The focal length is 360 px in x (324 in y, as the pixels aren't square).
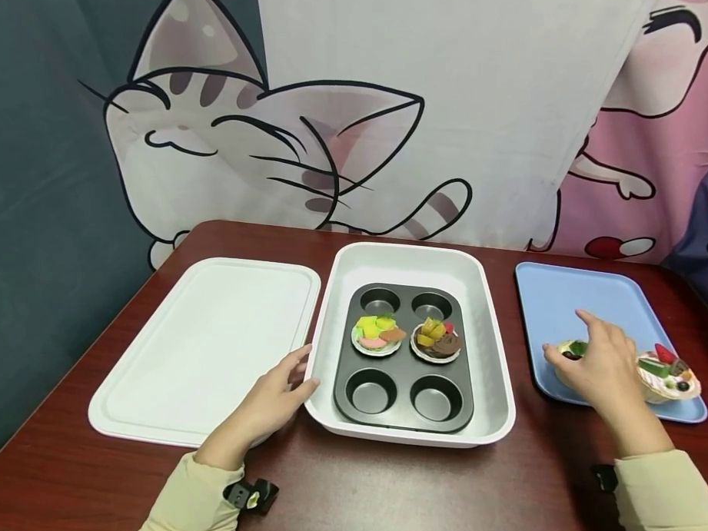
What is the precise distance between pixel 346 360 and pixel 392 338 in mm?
73

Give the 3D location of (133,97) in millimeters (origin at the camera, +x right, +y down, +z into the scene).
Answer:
(-355, -300, 586)

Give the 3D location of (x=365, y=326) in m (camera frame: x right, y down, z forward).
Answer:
(0.017, 0.096, 0.507)

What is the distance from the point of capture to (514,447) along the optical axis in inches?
17.23

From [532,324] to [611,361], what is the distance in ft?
0.665

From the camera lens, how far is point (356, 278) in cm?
63.1

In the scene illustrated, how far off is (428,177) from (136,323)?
22.06 inches

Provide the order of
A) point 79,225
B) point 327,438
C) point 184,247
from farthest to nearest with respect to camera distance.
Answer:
point 184,247
point 79,225
point 327,438

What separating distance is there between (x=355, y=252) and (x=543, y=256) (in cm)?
40.6

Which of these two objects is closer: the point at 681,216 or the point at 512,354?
the point at 512,354

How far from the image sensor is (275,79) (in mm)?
566

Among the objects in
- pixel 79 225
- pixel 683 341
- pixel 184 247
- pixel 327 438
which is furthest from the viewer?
pixel 184 247

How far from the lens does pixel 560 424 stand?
1.519ft

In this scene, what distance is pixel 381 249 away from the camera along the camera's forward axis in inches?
25.61

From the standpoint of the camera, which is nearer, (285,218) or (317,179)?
(317,179)

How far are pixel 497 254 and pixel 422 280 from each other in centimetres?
21.3

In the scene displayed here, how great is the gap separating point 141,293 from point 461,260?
0.566 metres

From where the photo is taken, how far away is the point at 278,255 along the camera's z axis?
0.731 metres

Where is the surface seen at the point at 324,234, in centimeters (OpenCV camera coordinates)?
(-6.6, -7.7, 80.0)

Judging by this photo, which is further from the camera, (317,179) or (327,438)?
(317,179)

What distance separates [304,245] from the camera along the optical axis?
76.5 centimetres

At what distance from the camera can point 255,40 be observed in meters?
0.533

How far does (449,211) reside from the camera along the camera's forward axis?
703mm
